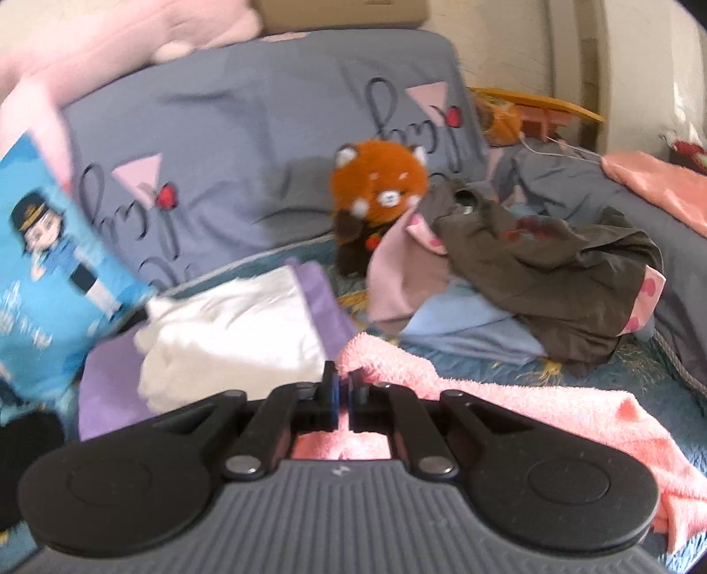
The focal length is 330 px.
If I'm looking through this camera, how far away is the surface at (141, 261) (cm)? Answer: 55.9 cm
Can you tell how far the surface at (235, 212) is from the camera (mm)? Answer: 578 mm
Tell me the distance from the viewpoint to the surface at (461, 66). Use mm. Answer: 756 mm
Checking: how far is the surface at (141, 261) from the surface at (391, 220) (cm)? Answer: 47.5 cm
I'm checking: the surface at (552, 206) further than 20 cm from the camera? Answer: yep
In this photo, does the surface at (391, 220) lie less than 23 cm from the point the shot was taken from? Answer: nope
